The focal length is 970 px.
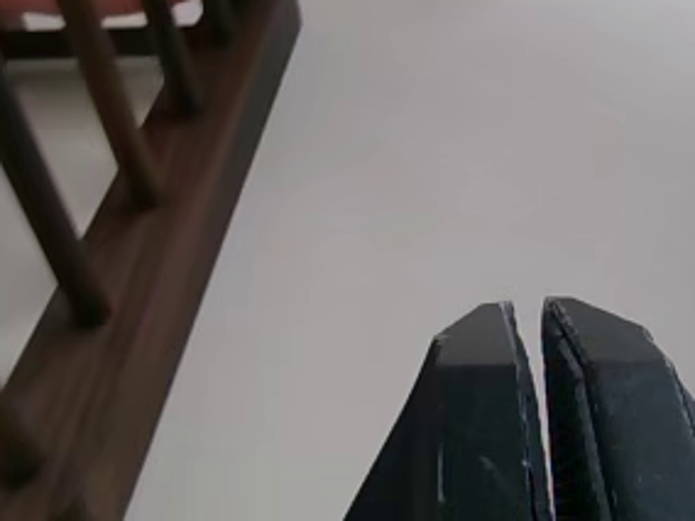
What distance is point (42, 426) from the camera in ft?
0.612

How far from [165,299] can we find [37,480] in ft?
0.163

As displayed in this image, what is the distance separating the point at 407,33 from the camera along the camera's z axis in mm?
312

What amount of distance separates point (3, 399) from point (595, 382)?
123 millimetres

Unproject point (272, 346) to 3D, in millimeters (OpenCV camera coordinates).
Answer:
(-16, 19, 218)

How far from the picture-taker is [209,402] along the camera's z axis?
20.8 cm

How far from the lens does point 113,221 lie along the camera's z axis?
9.01 inches

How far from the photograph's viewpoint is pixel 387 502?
70mm

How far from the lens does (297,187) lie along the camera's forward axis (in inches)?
10.23

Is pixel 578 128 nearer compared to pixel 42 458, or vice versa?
pixel 42 458

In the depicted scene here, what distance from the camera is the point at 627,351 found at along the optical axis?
80mm

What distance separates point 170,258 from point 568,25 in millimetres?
155

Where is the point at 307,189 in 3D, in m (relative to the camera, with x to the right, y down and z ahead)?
(-0.010, -0.019, 0.258)

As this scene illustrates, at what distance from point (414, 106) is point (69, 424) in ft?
0.461

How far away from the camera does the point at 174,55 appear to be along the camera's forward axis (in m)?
0.253

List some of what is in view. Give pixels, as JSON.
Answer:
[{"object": "rack", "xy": [47, 297]}]

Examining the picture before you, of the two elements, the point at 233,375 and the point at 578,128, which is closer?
the point at 233,375

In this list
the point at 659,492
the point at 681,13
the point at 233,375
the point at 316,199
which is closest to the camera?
the point at 659,492
